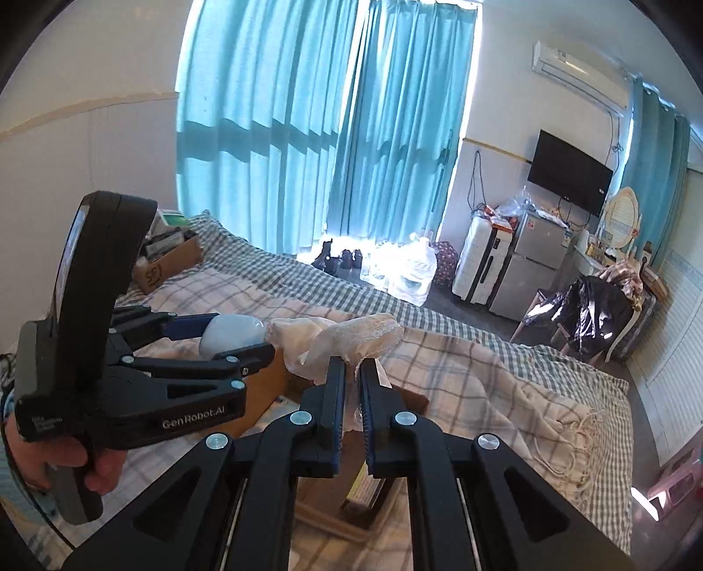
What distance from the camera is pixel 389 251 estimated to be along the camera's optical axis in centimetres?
201.8

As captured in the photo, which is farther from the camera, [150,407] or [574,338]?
[574,338]

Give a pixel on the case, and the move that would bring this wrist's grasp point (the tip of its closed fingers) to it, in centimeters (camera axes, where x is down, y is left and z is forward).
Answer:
(230, 336), offset (-0.7, 8.8, 5.2)

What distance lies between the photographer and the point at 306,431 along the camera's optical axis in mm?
75

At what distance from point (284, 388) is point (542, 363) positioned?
0.52 m

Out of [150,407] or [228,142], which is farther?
[228,142]

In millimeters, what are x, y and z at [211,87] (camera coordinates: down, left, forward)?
(-809, 544, 713)

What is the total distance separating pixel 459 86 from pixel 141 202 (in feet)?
7.73

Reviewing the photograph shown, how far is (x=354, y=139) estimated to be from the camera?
1.98m

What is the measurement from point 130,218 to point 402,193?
2269 mm

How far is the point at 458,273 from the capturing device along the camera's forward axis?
1.83m

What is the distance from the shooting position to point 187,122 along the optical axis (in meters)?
0.71

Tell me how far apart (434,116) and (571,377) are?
207.1cm

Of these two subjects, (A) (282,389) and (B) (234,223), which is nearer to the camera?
(A) (282,389)

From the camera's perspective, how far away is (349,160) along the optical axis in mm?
2071

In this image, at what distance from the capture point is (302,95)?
4.114 feet

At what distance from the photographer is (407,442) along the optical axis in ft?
0.24

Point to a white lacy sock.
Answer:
(351, 336)

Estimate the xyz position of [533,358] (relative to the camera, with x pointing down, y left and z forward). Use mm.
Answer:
(134, -389, 475)
